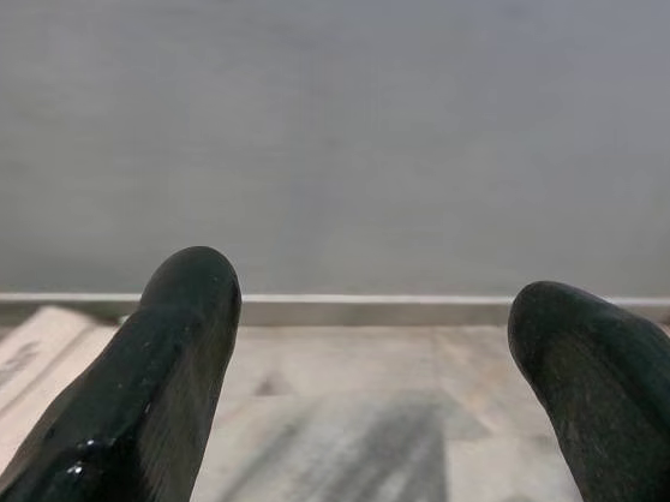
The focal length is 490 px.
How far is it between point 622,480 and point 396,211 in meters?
0.871

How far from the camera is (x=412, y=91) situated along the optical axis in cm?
80.1

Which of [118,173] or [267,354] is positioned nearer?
[118,173]

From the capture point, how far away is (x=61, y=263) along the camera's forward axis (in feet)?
2.985

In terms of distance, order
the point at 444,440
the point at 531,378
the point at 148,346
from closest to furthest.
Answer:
the point at 148,346
the point at 531,378
the point at 444,440

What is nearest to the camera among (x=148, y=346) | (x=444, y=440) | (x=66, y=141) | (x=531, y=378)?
(x=148, y=346)

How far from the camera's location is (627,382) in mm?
65

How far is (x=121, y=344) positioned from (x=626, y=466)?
71mm

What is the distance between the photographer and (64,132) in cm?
80.2

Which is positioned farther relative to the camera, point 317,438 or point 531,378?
point 317,438

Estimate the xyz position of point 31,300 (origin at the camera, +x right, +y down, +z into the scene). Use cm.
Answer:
(-58.2, 9.6, 94.6)

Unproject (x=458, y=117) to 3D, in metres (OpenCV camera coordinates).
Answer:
(0.209, -0.226, 0.828)

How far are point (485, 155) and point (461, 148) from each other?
49 mm

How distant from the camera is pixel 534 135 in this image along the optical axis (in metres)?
0.859

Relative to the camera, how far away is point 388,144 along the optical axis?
84.4cm

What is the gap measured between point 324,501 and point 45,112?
0.792m

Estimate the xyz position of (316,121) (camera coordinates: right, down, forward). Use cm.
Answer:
(-3.0, -21.2, 81.3)

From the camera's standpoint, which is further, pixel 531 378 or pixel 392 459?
pixel 392 459

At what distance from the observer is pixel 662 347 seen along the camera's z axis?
0.066m

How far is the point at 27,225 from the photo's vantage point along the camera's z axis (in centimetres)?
85.8

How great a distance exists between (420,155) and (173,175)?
16.81 inches

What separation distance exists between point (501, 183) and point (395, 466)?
0.564 meters

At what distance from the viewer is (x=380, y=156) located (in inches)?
33.60
